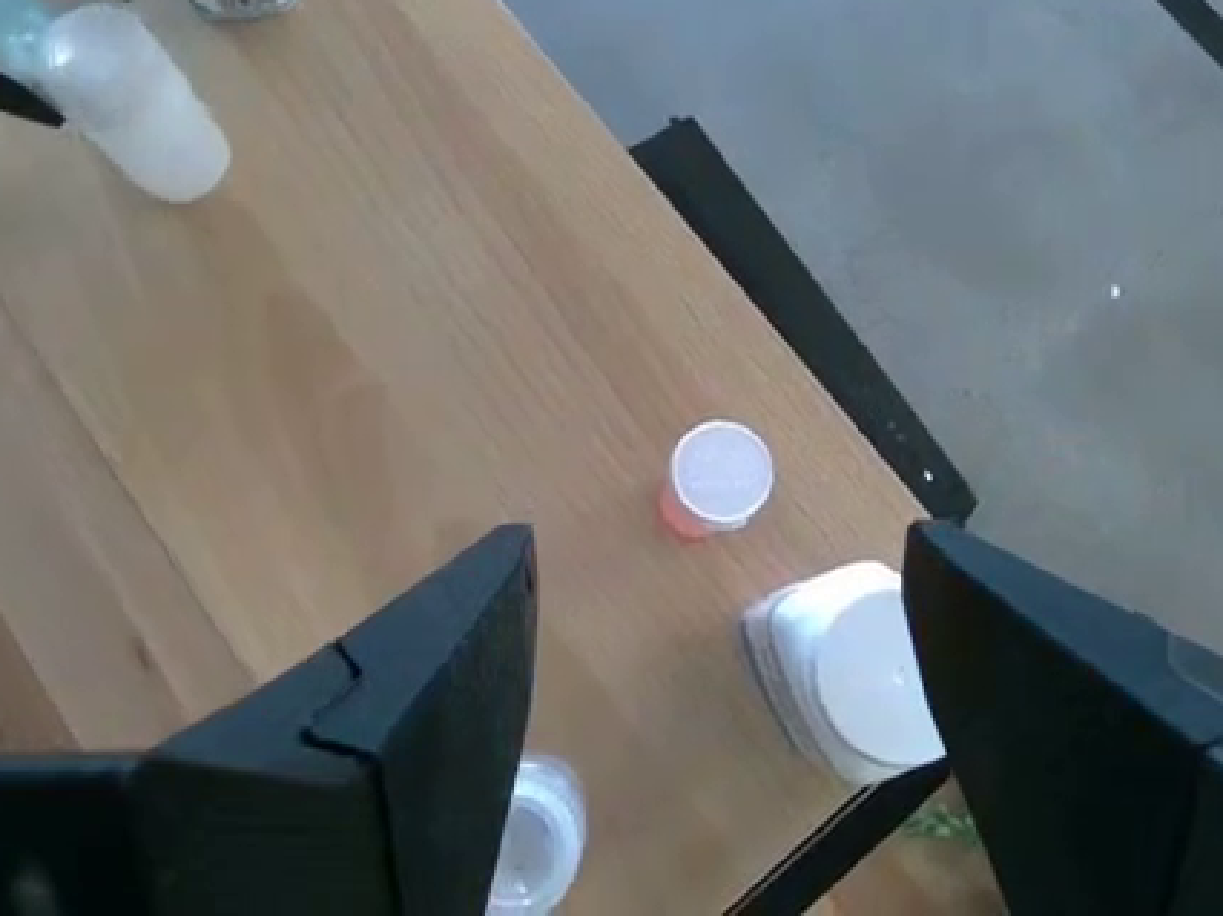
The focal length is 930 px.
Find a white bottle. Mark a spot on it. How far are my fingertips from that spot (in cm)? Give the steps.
Where the fingertips would meet: pixel (737, 558), depth ~ 10.9 cm
White bottle: pixel (116, 84), depth ~ 25.5 cm
Forward = object depth - fingertip depth = 25.5 - 10.9 = 14.6 cm
Right of the fingertips ~ -15.8 cm
Down from the fingertips ~ -10.6 cm
Total distance = sqrt(forward**2 + right**2 + down**2) = sqrt(14.6**2 + (-15.8)**2 + (-10.6)**2) = 24.0 cm
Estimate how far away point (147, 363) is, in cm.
29.5
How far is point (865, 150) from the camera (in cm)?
142.7
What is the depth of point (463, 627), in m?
0.077
